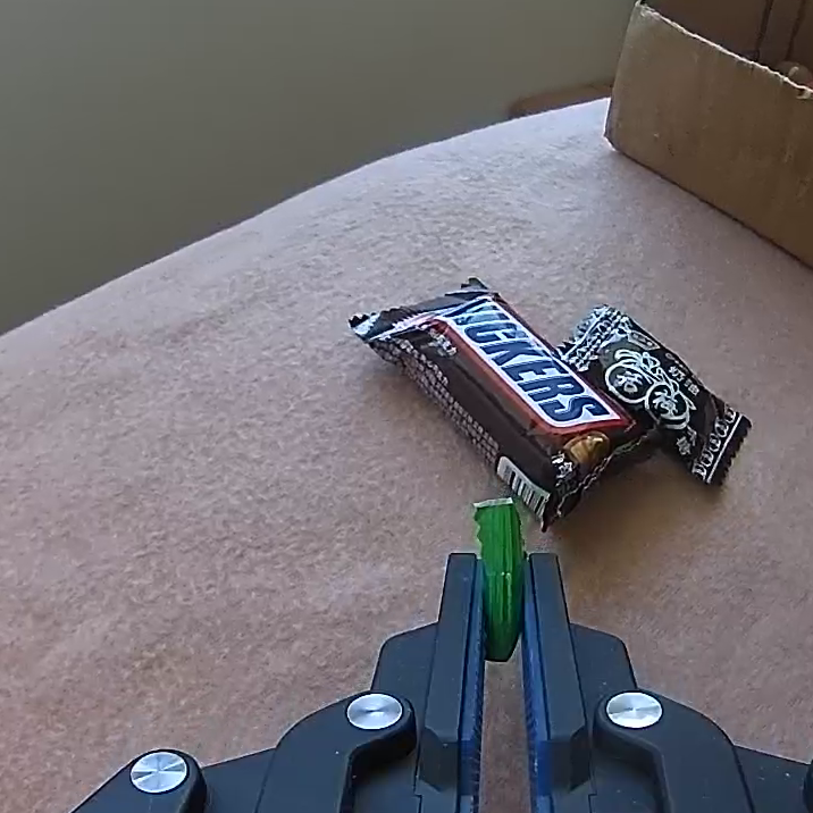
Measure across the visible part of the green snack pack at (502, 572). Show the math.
Physical span ≈ 2.7 cm
Edge pixels: (496, 499), (509, 657)
Apparent span = sqrt((509 - 496)^2 + (657 - 499)^2) = 159 px
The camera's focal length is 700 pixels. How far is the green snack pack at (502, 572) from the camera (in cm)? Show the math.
Depth = focal length * physical span / apparent span = 700 * 2.7 / 159 = 11.9 cm
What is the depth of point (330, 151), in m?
0.679
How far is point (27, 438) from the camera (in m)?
0.154
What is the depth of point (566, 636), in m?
0.096
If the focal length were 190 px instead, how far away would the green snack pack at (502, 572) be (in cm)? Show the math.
Depth = focal length * physical span / apparent span = 190 * 2.7 / 159 = 3.2 cm
